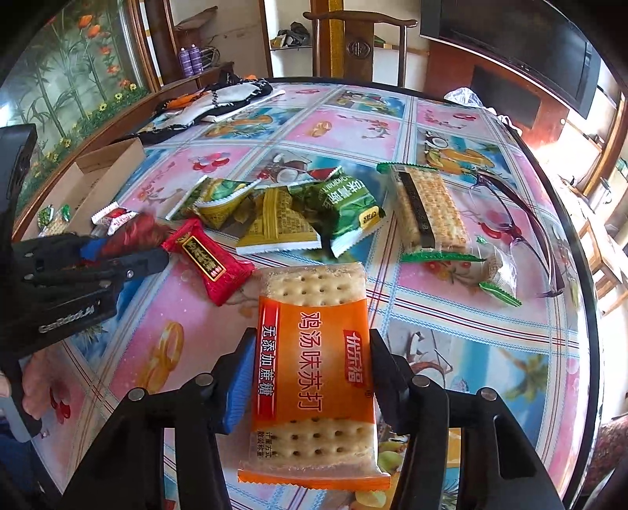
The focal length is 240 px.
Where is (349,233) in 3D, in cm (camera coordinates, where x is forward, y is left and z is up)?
(15.4, -2.6, 2.5)

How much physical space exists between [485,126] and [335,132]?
271mm

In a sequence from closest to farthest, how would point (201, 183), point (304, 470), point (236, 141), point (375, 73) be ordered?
point (304, 470) < point (201, 183) < point (236, 141) < point (375, 73)

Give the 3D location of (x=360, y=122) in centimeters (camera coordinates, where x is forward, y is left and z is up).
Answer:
(27.3, -6.8, 19.7)

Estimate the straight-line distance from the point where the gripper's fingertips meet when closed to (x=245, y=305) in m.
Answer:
0.045

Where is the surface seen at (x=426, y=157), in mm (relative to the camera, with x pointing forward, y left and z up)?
(222, -128, 125)

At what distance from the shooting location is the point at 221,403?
2.63 inches

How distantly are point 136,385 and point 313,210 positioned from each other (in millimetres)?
165

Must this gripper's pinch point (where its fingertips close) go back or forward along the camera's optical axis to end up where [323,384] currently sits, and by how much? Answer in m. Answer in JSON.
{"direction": "back", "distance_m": 0.033}

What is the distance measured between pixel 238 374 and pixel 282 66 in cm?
161.8

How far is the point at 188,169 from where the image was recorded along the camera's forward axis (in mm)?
233

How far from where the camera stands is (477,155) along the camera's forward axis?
0.729ft

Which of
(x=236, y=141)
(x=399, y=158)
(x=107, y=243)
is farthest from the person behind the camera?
(x=236, y=141)

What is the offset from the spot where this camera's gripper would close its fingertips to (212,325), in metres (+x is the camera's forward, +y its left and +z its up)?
(0.005, 0.060, 0.003)

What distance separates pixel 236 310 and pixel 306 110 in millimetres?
314

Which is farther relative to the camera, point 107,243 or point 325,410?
point 107,243

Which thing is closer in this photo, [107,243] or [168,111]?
[107,243]

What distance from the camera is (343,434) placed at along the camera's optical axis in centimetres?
8.4

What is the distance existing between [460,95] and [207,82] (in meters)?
1.479

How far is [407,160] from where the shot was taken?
219mm

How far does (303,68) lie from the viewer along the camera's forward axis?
107.4cm

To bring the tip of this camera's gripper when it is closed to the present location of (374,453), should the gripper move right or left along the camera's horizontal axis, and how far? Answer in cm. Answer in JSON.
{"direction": "right", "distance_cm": 2.6}

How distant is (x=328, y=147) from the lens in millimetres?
234

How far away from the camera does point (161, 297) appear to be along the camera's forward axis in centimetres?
14.6

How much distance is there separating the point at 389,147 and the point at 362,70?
832 millimetres

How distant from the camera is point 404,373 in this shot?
0.080m

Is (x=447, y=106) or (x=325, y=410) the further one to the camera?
(x=447, y=106)
